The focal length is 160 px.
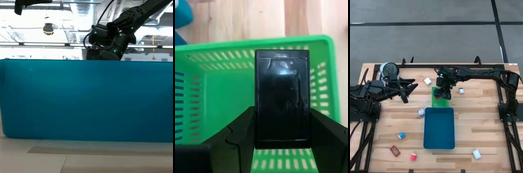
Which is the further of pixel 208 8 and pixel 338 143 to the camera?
pixel 208 8

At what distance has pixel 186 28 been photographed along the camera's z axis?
21.0 centimetres

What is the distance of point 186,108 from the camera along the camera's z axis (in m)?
0.168

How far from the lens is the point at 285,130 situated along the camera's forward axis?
92 millimetres

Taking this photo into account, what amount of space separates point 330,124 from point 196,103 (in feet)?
0.498

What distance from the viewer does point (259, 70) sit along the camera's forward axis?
0.098 m

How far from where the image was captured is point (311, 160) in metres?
0.135

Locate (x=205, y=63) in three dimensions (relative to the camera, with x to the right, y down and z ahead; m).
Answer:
(-0.059, -0.025, 0.168)

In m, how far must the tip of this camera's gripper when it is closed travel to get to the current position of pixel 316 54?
0.064

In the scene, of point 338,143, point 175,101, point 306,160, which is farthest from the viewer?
point 175,101

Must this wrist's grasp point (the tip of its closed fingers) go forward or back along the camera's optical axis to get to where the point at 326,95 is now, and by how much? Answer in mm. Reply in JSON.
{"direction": "forward", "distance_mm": 22}

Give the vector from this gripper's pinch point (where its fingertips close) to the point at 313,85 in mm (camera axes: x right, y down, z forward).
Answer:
(37, -21, 45)

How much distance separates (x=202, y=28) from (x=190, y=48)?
0.079 metres

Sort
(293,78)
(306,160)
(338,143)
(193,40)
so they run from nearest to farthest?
(338,143)
(293,78)
(306,160)
(193,40)

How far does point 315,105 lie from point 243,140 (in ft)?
0.346

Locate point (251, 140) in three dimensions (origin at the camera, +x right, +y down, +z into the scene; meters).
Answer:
(-0.005, 0.028, 0.081)

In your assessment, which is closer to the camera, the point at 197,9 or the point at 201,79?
the point at 201,79

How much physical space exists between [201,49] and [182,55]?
2.3cm

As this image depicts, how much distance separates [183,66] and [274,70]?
111 millimetres

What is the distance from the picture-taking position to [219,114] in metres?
0.188

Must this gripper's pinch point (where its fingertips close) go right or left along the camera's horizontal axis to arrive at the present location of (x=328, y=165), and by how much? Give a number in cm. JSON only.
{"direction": "right", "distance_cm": 1.7}

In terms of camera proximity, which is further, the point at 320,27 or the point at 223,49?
the point at 320,27

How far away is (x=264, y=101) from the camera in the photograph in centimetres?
9.5

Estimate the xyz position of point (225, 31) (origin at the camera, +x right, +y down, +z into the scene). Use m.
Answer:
(-0.046, -0.071, 0.202)

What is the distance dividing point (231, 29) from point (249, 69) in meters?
0.061

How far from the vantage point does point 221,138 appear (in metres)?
0.065

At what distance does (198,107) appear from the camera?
18.5 centimetres
